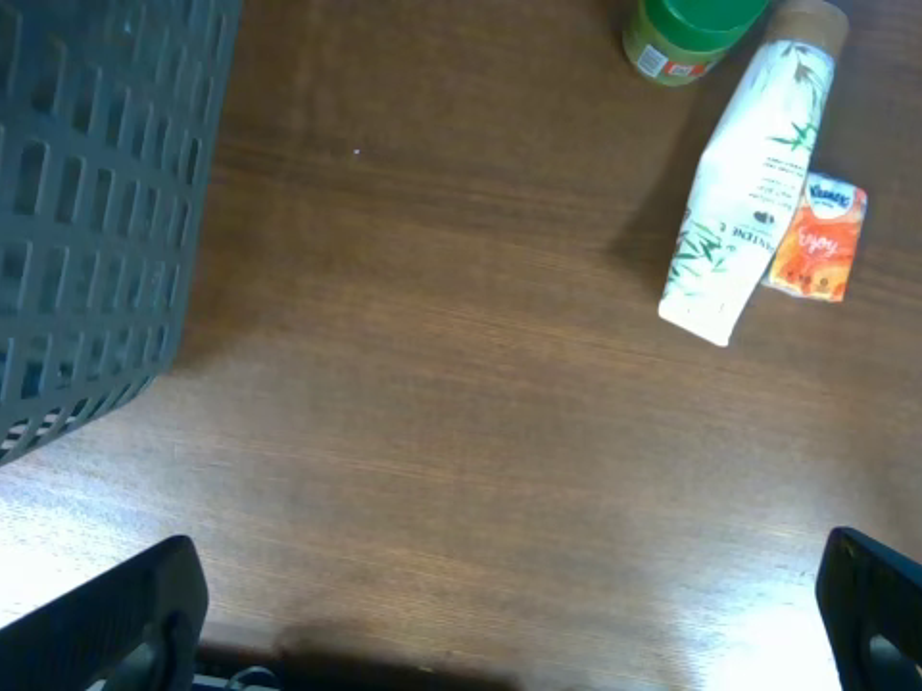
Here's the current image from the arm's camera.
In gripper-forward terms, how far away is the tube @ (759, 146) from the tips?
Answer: 330 mm.
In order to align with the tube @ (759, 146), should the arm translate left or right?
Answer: Right.
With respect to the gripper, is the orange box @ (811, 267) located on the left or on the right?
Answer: Right.
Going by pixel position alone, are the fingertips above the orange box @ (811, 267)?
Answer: No.
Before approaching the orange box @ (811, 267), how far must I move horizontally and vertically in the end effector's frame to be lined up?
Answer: Right: 189 mm, down: 58 mm.
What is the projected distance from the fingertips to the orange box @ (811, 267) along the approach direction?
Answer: 312 mm.
